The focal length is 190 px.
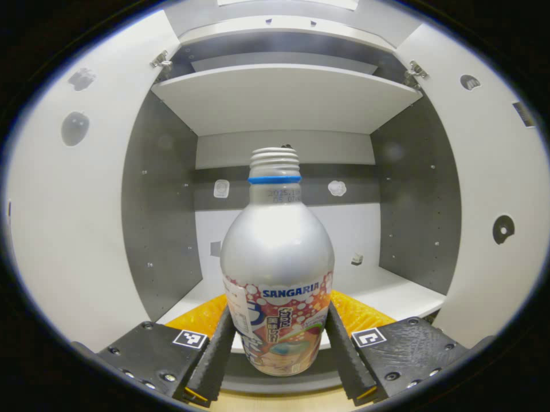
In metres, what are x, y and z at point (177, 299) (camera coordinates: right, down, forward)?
(-0.181, 0.192, 0.259)

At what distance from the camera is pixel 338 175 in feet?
1.370

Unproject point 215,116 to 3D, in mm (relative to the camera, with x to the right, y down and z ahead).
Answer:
(-127, -215, 330)

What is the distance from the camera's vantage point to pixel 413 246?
11.21 inches

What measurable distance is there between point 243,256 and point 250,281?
1.3cm

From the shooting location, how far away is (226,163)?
408mm

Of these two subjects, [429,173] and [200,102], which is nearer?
[429,173]

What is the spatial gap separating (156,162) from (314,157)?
1.109 ft

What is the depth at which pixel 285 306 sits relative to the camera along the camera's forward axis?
71 mm

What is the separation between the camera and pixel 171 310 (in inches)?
8.85

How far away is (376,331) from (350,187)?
0.401 m

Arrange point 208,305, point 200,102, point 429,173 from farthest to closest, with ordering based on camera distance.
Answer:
1. point 200,102
2. point 429,173
3. point 208,305

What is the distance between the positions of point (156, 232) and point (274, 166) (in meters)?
0.247

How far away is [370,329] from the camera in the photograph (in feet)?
0.205

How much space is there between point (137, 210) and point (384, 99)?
46.4cm

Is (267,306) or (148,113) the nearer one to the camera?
(267,306)

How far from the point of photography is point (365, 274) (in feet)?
1.247

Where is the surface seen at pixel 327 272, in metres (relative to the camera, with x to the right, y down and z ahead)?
(0.025, 0.037, 0.080)

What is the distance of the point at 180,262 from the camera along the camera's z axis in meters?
0.305

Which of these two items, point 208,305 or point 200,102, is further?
point 200,102

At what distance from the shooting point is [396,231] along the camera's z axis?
1.148 feet

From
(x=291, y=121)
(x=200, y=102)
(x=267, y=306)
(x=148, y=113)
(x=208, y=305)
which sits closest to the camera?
(x=267, y=306)
